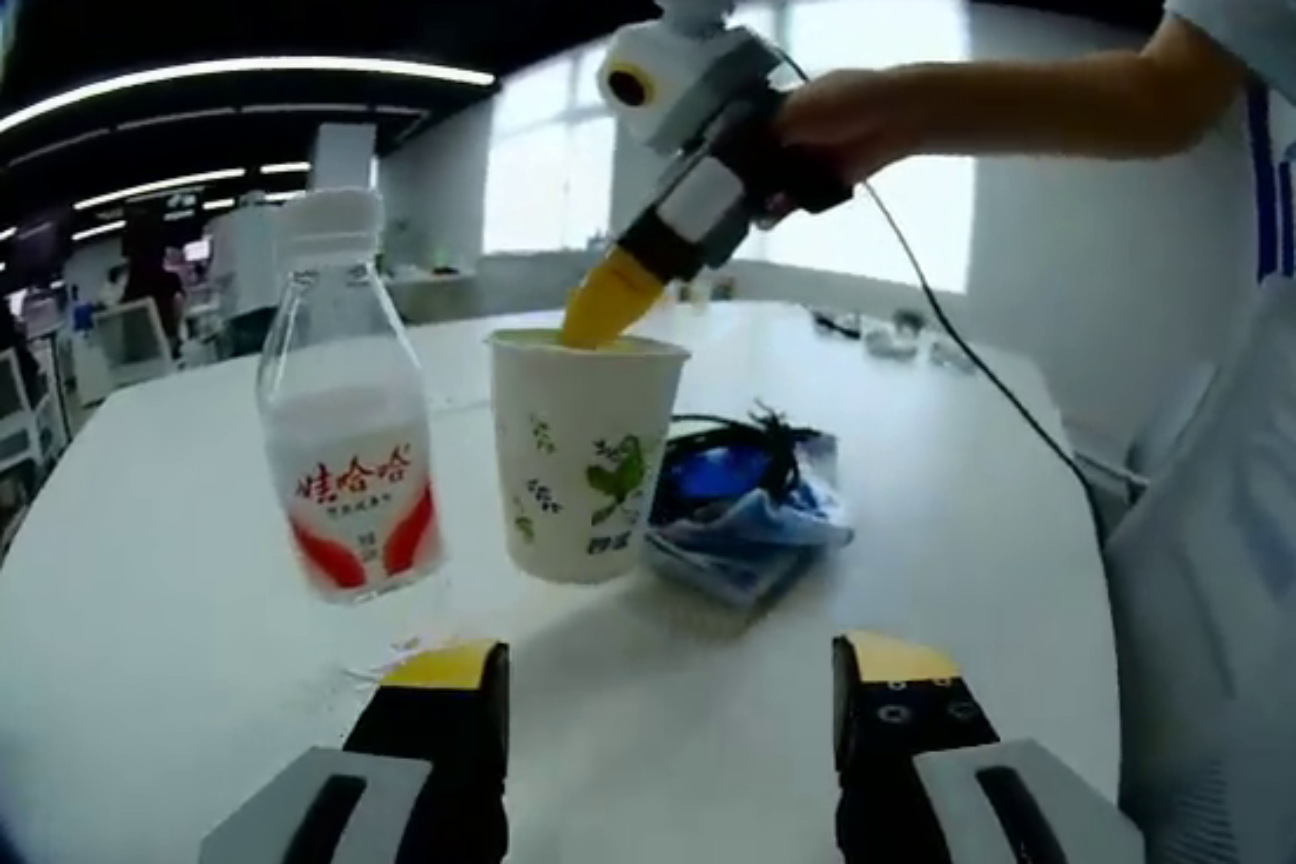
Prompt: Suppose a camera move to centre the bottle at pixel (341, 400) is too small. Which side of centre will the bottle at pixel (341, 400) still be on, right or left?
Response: Left.

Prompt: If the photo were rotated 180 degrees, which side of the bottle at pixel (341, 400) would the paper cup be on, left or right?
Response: Left.

